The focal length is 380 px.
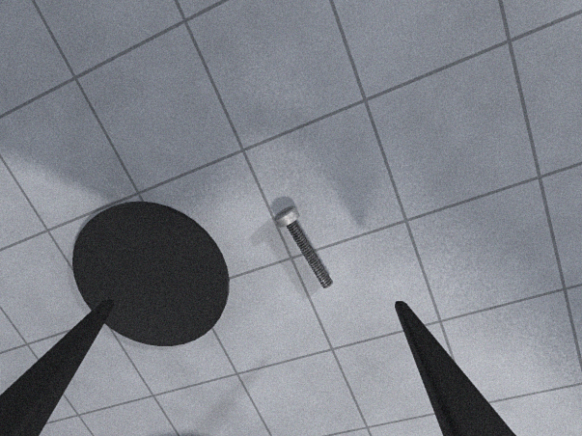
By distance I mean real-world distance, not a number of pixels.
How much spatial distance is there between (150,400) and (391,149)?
0.207m

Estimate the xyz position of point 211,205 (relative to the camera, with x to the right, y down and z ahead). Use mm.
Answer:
(-39, -6, 185)

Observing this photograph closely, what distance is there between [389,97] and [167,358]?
0.187 metres

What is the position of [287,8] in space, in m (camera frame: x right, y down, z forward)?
(-0.002, -0.085, 0.151)

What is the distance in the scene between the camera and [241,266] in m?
0.195

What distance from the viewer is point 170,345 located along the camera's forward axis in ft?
0.700

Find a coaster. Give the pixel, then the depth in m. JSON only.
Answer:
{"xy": [152, 273], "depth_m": 0.198}

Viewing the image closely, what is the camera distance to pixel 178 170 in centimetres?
18.1

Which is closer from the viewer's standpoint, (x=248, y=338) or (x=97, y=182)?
(x=97, y=182)

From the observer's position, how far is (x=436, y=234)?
0.178 metres

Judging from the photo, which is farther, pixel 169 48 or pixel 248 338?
pixel 248 338

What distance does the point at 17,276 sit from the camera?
0.213m

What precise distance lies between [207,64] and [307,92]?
0.148 feet

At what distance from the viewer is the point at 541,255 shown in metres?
0.175

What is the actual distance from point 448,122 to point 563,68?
0.046 metres

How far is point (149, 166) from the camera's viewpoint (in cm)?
18.1

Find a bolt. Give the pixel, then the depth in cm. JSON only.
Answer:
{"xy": [303, 243], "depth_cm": 17.8}

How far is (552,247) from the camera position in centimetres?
17.4

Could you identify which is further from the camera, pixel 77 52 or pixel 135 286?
pixel 135 286
